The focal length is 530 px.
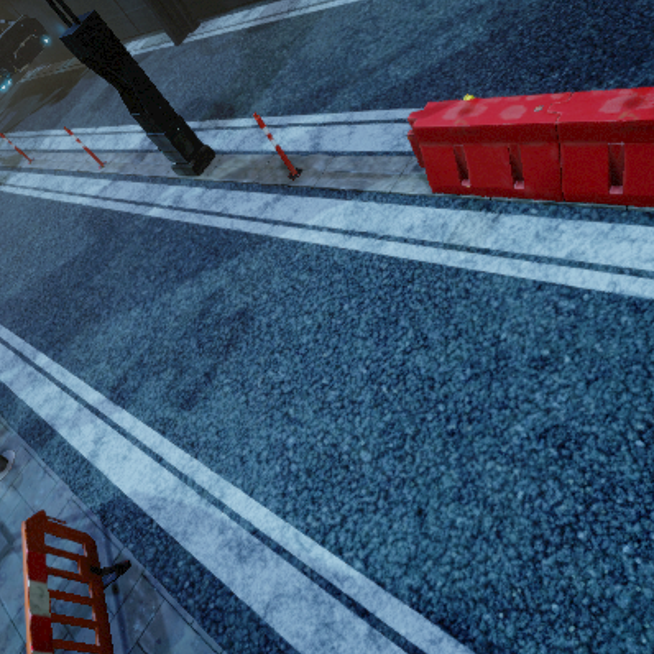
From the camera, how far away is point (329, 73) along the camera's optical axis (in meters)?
8.60

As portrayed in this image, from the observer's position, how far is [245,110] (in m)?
9.37

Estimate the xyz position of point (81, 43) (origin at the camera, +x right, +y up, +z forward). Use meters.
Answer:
(-3.23, 3.69, 7.18)

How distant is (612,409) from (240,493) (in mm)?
3157

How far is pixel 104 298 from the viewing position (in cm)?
813

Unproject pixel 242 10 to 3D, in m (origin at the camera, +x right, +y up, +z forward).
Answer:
(-1.91, 7.06, 12.41)

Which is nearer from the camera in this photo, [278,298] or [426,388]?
[426,388]

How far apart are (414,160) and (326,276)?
1.75 m

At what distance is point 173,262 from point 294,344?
310cm

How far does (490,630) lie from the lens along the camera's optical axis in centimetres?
321

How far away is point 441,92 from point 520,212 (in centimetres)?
252

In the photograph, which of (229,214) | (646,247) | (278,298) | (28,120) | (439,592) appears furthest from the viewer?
(28,120)

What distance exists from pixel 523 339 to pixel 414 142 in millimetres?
2501

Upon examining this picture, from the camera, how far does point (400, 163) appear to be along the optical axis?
6362 mm

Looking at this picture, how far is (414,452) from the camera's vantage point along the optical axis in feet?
13.7

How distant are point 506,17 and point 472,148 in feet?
10.3

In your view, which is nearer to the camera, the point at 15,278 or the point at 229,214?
the point at 229,214

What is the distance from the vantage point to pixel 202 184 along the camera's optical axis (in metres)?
8.67

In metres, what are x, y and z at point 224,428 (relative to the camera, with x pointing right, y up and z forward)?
(-1.06, -1.06, 5.34)

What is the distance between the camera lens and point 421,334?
15.8ft

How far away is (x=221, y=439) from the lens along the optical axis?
208 inches

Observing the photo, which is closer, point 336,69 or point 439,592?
point 439,592

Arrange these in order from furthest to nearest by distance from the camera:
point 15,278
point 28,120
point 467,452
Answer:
1. point 28,120
2. point 15,278
3. point 467,452
